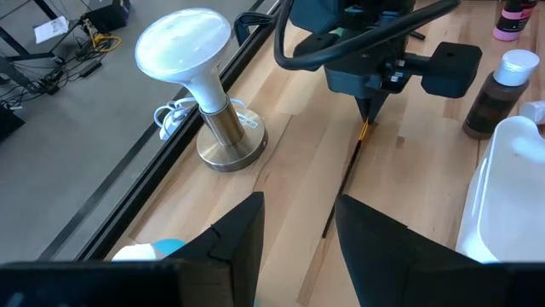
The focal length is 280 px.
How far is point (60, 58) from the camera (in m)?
2.353
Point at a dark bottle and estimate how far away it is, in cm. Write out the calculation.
Location: (506, 82)
Edges: (470, 136), (528, 51)
Apparent size = sqrt((528 - 470)^2 + (136 - 51)^2) = 103 px
Physical size: about 10.0 cm
Depth = focal length * physical size / apparent size = 280 * 10.0 / 103 = 27.2 cm
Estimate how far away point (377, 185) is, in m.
0.310
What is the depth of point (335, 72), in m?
0.241
